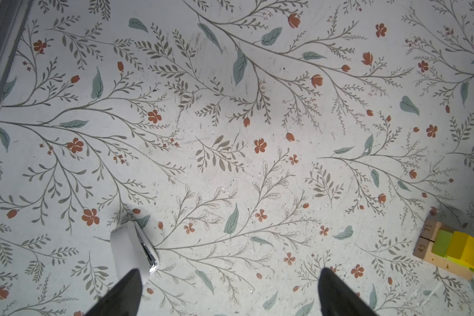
Query: After a 6 centimetres push forward along its pointing axis, is the end effector still shy of the green block @ (443, 237)?
Result: Yes.
Query: What lateral offset separates the yellow cube @ (467, 251) from the gripper's fingertips? (in centimetres)
Result: 27 centimetres right.
Query: How much lateral travel brings the tool tip in line with the green block @ (443, 237)? (in centimetres)
Result: 27 centimetres right.
